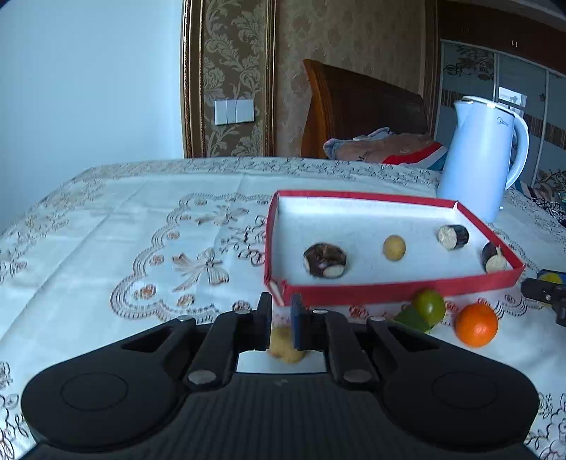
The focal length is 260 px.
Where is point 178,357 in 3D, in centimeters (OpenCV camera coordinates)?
(-3.2, 3.8, 7.3)

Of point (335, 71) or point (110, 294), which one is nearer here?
point (110, 294)

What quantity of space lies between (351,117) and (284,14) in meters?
0.66

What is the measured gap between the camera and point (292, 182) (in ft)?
1.64

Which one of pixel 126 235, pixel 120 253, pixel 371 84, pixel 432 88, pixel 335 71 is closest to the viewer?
pixel 120 253

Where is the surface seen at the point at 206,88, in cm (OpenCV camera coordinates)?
(-25.8, -50.9, 79.5)

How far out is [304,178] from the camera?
20.51 inches

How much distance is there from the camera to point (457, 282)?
220 millimetres

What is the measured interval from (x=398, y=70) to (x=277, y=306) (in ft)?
7.65

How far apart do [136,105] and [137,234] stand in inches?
25.53

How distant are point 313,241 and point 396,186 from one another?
0.30 m

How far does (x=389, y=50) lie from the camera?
61.25 inches

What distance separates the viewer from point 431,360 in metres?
0.06

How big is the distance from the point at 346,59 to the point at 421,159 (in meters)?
0.73

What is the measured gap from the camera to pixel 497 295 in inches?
9.19

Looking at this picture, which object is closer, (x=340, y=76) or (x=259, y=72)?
(x=259, y=72)

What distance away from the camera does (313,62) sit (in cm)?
108.4

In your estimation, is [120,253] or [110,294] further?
[120,253]

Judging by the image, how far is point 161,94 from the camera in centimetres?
73.3

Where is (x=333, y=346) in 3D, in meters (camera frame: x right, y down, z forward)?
(0.016, 0.034, 0.076)

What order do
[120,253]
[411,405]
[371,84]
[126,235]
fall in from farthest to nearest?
1. [371,84]
2. [126,235]
3. [120,253]
4. [411,405]

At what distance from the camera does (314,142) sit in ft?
4.04

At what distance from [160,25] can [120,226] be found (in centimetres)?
74.6
